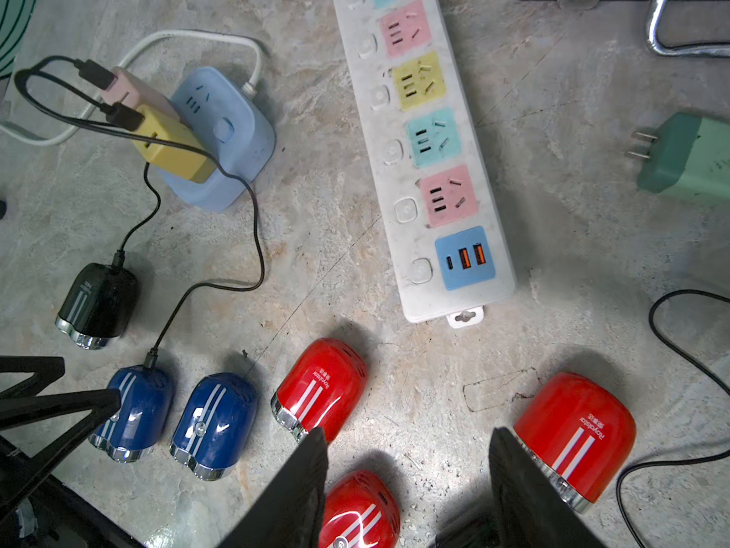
Question: Relative to the green charger near column 698, row 158, does the gripper go away from or toward it when sliding slightly right in the camera's view? Return JSON.
Answer: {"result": "toward"}

Question: Scanning this photo from bottom to top, which of the red shaver near column 315, row 398 or the blue square socket block near column 467, row 267 do you reach last? Return JSON.
Answer: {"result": "the blue square socket block"}

Question: If I crop a thin strip at a time from the left side, which of the red shaver near column 315, row 398 or the green charger near column 698, row 158 stays in the picture longer? Return JSON.
Answer: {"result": "the green charger"}

